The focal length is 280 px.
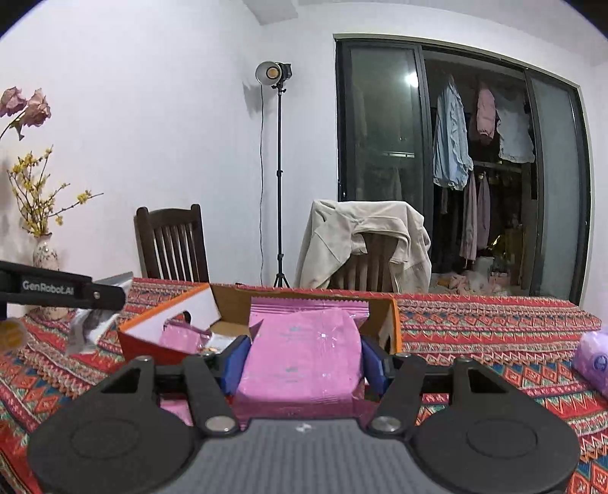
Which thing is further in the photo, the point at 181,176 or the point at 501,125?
the point at 501,125

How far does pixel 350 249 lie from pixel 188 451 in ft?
3.801

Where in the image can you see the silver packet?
[89,327]

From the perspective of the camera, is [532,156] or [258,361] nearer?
[258,361]

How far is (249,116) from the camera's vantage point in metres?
1.666

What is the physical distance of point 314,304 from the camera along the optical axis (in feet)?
0.523

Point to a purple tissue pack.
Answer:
[593,357]

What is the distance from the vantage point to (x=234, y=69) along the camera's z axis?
1.384 metres

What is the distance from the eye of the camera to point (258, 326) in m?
0.146

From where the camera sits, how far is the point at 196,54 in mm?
1012

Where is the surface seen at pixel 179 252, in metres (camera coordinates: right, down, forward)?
(-0.526, -0.092, 1.097)

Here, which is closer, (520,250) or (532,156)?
(532,156)

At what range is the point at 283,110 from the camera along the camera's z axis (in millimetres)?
1704

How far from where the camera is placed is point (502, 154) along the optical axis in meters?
2.147

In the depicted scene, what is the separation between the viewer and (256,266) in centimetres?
188.4

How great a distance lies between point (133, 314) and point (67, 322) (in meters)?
0.161

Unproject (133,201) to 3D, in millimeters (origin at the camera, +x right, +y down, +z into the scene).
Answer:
(-605, -256, 844)

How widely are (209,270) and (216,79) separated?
107.2 centimetres

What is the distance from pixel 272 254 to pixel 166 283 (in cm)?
120.6

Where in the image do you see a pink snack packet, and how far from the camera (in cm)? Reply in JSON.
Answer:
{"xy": [304, 357], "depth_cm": 11.7}
